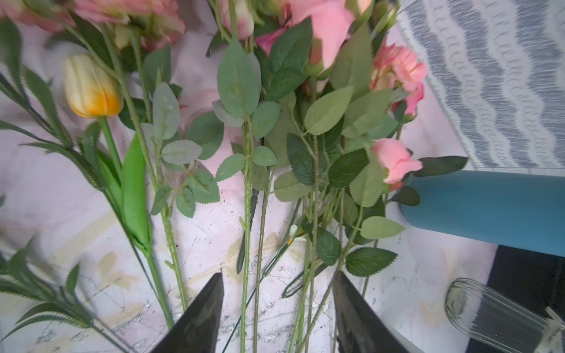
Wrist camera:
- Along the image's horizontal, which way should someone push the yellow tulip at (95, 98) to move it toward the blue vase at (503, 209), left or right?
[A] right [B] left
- [A] right
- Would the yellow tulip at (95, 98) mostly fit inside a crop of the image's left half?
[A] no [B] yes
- [B] yes
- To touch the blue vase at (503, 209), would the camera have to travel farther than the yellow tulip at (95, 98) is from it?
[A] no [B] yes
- [B] yes
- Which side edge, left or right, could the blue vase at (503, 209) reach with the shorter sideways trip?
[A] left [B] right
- [B] right
